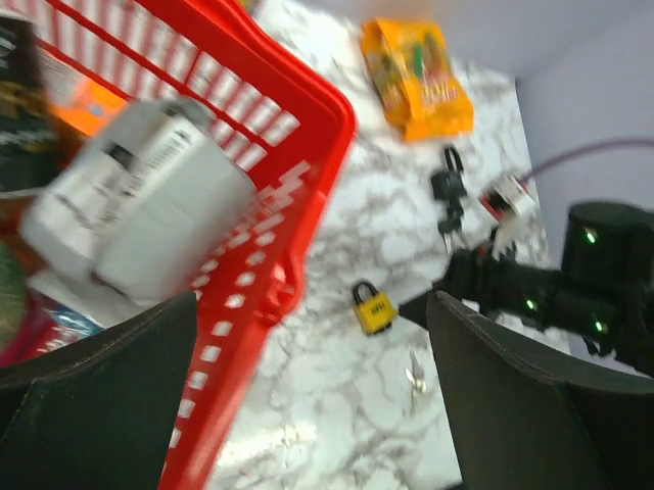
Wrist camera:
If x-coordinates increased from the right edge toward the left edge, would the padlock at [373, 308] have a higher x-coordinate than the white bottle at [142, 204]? no
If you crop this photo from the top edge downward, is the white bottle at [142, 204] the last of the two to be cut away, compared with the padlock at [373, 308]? no
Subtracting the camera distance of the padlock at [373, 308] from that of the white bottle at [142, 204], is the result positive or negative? negative
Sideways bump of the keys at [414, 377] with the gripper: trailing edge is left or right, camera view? left
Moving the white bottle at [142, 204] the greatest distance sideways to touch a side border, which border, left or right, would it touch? right
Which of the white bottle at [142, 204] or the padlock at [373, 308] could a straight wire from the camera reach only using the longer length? the padlock
